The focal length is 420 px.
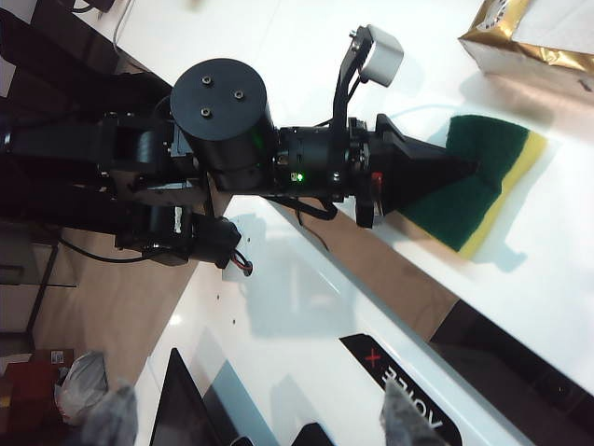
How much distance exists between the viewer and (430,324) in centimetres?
119.1

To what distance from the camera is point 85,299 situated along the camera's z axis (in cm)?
345.4

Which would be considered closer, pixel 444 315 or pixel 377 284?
pixel 444 315

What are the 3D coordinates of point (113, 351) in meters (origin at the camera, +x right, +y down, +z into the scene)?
(-1.228, 0.858, 2.869)

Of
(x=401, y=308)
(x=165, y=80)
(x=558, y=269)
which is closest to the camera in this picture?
(x=558, y=269)

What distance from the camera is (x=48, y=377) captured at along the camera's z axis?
3146 millimetres

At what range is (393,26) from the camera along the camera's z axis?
430mm

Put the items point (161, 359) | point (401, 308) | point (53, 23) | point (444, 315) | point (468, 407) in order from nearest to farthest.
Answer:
1. point (468, 407)
2. point (161, 359)
3. point (444, 315)
4. point (401, 308)
5. point (53, 23)

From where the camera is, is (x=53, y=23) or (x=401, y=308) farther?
(x=53, y=23)

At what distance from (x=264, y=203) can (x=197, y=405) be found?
0.799 feet

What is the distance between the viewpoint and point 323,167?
0.310 meters

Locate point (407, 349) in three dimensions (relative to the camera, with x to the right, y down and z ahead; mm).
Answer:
(95, 108, 363)

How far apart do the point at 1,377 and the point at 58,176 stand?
136.69 inches

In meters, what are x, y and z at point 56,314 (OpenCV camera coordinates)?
(-2.225, 0.850, 3.974)

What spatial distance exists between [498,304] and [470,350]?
622 millimetres

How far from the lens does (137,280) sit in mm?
2765

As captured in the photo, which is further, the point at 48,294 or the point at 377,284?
the point at 48,294

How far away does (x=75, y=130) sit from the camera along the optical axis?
311 mm

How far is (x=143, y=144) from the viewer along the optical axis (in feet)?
0.966

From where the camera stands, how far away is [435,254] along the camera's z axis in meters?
0.354

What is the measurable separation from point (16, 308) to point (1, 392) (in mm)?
1381

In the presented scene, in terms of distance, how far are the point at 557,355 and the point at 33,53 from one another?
1.684m

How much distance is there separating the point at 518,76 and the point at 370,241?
43.28 inches
